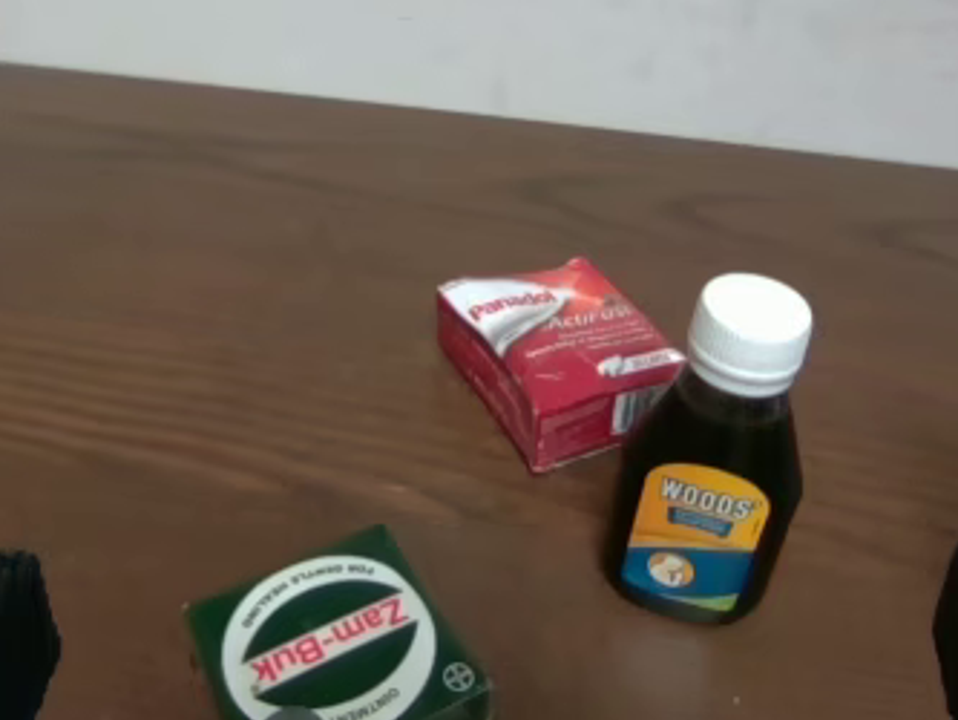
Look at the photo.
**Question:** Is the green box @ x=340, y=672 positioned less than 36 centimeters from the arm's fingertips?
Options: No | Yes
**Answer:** Yes

